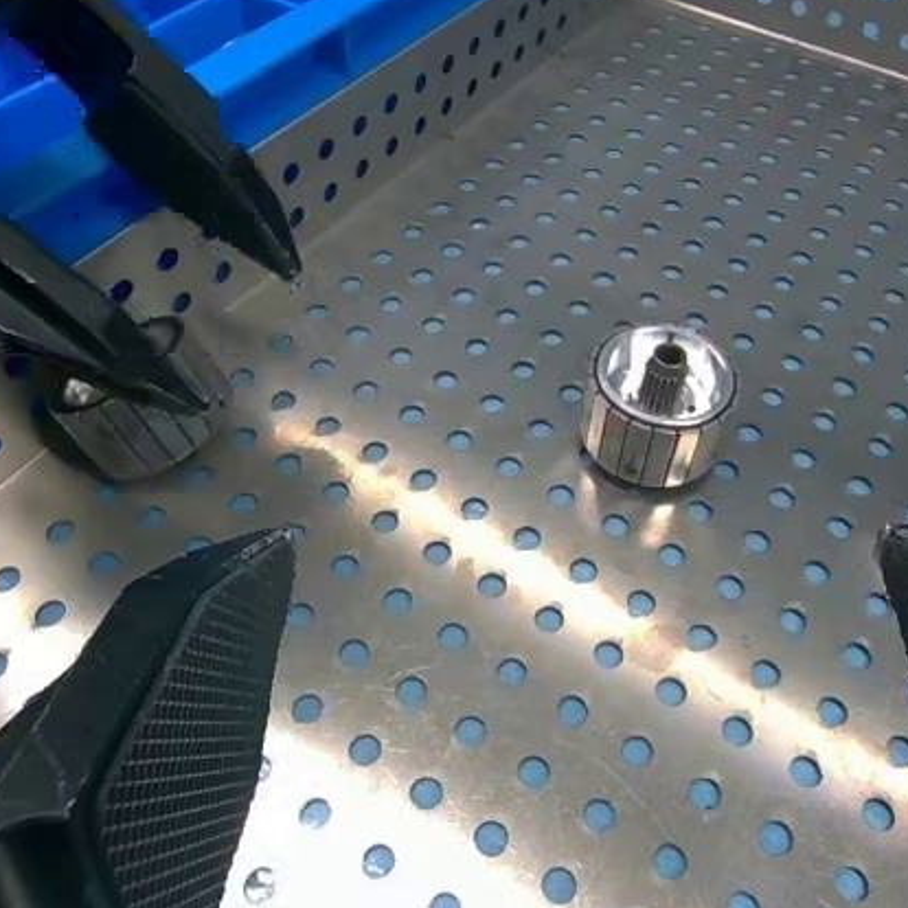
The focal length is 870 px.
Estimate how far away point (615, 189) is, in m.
0.31
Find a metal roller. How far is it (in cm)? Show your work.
Location: (663, 387)
Edges: (645, 486), (672, 326)
Size in pixels = √((672 - 645)² + (486 - 326)²) = 162 px
Real size ≈ 4.2 cm
Depth = focal length · real size / size in pixels = 870 · 4.2 / 162 = 22.6 cm
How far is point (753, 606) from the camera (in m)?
0.21
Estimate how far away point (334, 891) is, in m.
0.17
